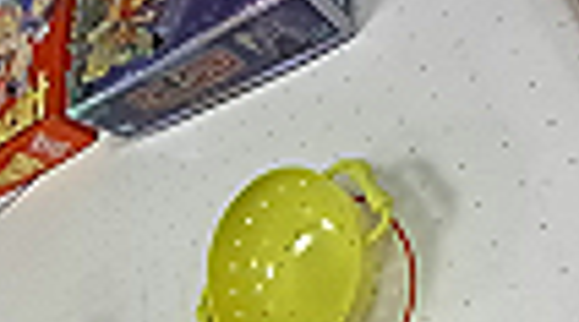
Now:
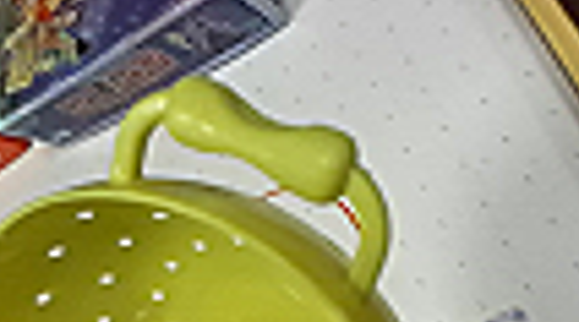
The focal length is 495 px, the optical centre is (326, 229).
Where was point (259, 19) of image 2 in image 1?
[329, 28]
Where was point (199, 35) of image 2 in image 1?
[268, 38]
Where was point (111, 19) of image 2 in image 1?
[188, 17]
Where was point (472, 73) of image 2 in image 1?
[542, 91]
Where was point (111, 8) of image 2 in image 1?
[189, 7]
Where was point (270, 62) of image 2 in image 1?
[334, 72]
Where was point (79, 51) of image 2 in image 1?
[154, 46]
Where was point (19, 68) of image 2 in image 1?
[97, 59]
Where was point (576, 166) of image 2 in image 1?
out of view
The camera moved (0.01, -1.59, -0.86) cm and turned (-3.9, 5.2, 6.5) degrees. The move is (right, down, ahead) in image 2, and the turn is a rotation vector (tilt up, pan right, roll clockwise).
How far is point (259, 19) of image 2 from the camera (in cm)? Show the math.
Match in image 1: (329, 28)
Lens distortion: small
With the camera's turn undone = (329, 28) rotated by (3.9, -5.2, -6.5) degrees = (258, -10)
Shift in y = -10 − 19 = -29 px
Pixels from centre = -10 − 229 = -239 px
Depth = (focal length × move down − pixels from centre × move ahead) ÷ shift = (495 × (-1.59) − (-239) × (-0.86)) ÷ (-29) = (-787.05 − 205.54) ÷ (-29) = -992.59 ÷ (-29) = 34.2 cm
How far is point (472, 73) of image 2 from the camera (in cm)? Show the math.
Match in image 1: (542, 91)
Lens distortion: small
With the camera's turn undone = (542, 91) rotated by (3.9, -5.2, -6.5) degrees = (476, 38)
Shift in y = 38 − 73 = -35 px
Pixels from centre = 38 − 229 = -191 px
Depth = (focal length × move down − pixels from centre × move ahead) ÷ shift = (495 × (-1.59) − (-191) × (-0.86)) ÷ (-35) = (-787.05 − 164.26) ÷ (-35) = -951.31 ÷ (-35) = 27.2 cm
